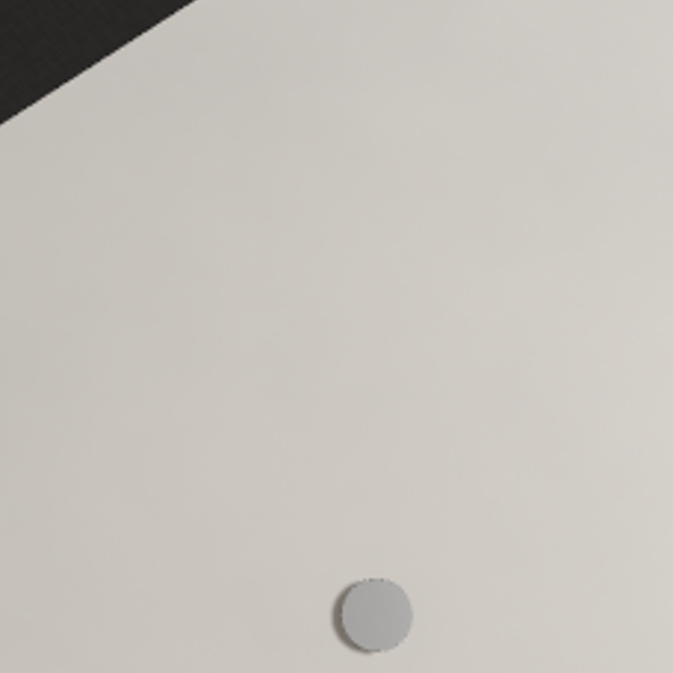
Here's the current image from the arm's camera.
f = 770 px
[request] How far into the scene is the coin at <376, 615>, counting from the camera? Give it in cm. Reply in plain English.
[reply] Close to 18.2 cm.
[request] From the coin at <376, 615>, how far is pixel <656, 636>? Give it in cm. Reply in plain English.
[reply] Close to 7.1 cm.
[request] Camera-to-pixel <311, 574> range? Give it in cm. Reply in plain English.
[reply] 18.9 cm from the camera.
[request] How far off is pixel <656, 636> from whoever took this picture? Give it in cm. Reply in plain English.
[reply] Close to 18.2 cm.
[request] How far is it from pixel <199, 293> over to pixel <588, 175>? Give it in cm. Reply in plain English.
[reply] I'd say 12.0 cm.
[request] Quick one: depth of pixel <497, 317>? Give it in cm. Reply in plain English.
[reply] Pixel <497, 317> sits about 21.8 cm away.
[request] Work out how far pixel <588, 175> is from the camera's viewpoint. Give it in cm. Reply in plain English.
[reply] The camera is 23.7 cm from pixel <588, 175>.
